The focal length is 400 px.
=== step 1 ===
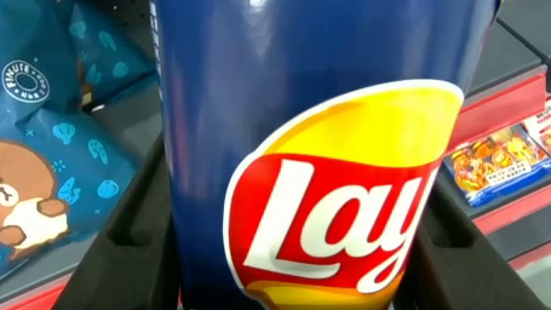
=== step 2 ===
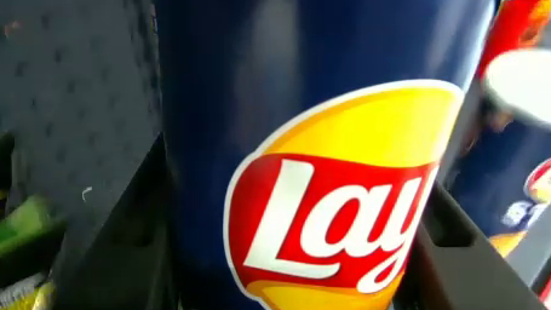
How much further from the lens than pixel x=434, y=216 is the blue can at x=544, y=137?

The gap is 154 millimetres.

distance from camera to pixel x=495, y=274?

Close to 71 millimetres.

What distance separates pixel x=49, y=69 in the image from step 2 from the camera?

Looks like 245 millimetres.

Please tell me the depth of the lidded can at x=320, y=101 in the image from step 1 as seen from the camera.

About 52 millimetres from the camera.

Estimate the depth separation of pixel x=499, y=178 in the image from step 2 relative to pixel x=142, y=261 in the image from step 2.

by 200 millimetres

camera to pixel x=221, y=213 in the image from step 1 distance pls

The camera is 63 millimetres from pixel x=221, y=213 in the image from step 1.

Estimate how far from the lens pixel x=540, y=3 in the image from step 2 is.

497 millimetres from the camera.

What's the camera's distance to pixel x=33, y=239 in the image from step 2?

The camera is 208 millimetres from pixel x=33, y=239 in the image from step 2.

